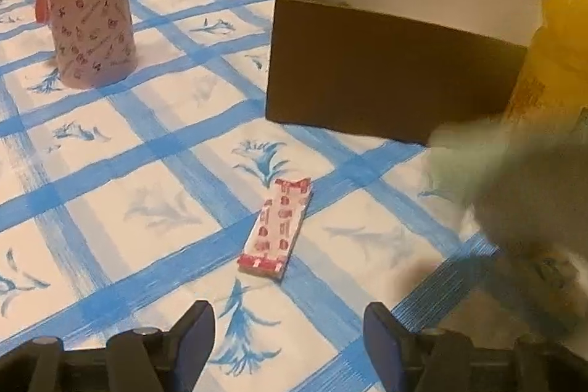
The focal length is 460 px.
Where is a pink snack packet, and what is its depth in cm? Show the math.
Pixel: (275, 233)
Endpoints: (257, 218), (298, 233)
Size in the image = √((298 - 257)² + (233 - 218)²) = 44 px
Physical size ≈ 3.1 cm
Depth = focal length × physical size / size in the image = 460 × 3.1 / 44 = 32.4 cm
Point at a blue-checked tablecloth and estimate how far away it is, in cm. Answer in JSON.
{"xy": [86, 191], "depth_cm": 32.8}
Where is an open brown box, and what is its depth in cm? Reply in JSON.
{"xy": [395, 68], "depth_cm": 36.0}
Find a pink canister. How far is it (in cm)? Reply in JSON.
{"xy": [86, 17], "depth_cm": 38.3}
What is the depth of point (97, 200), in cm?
32.3
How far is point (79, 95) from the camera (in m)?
0.419
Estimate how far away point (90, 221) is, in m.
0.309
